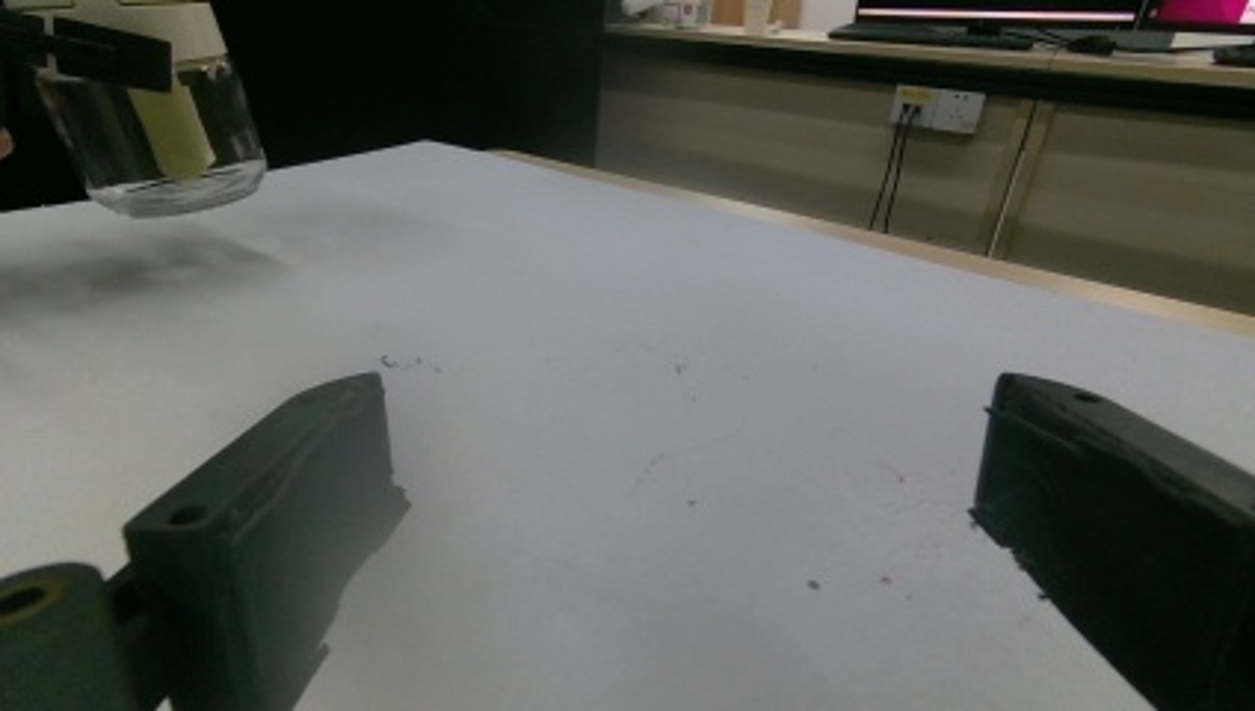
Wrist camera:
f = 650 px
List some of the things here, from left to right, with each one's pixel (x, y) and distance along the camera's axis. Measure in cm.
black keyboard: [880, 34]; 136.2 cm
white power outlet: [936, 108]; 130.5 cm

